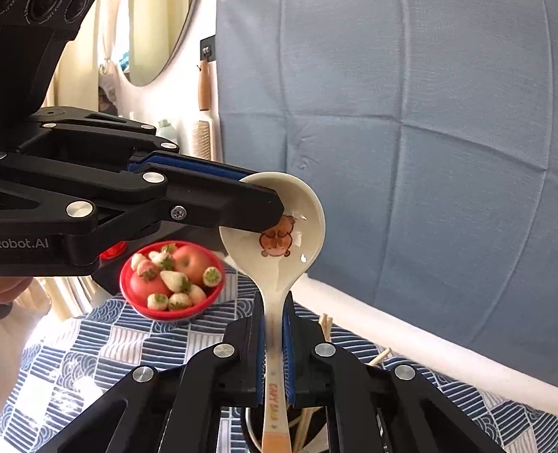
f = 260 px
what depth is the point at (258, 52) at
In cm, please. Somewhere near 38.8 cm.
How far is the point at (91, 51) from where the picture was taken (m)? The camera is 0.649 m from the point at (91, 51).
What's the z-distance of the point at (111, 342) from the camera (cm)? I'd estimate 33.8 cm.
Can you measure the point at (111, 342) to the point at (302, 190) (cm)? About 42.4 cm apart.
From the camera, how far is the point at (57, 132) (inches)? I'd say 3.0 in.
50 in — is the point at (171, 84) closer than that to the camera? Yes
